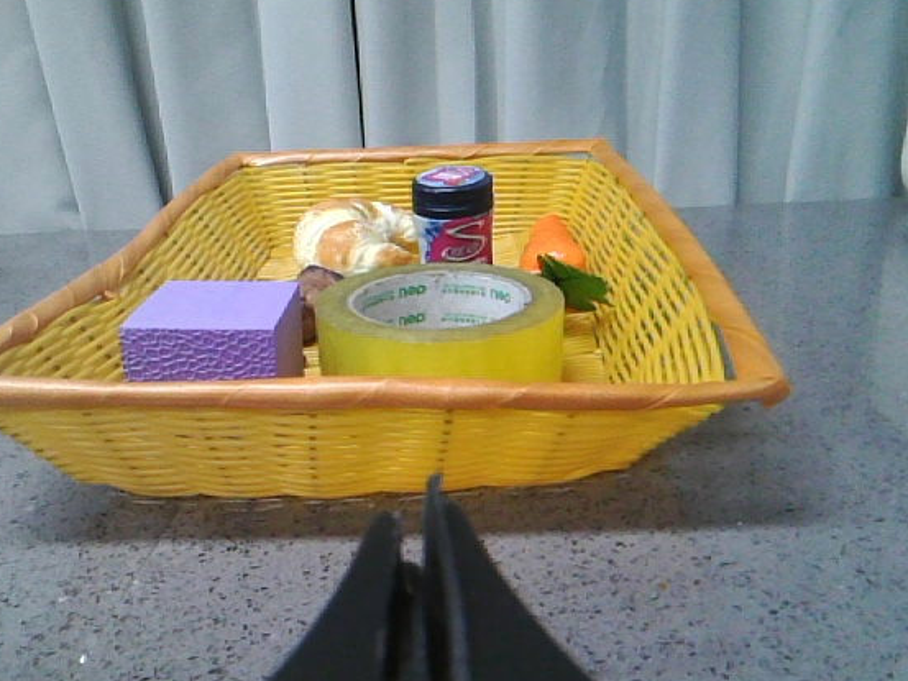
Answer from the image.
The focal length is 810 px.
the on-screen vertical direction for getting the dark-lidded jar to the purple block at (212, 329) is down
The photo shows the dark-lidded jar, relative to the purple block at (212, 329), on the right.
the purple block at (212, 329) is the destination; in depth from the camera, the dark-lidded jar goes closer
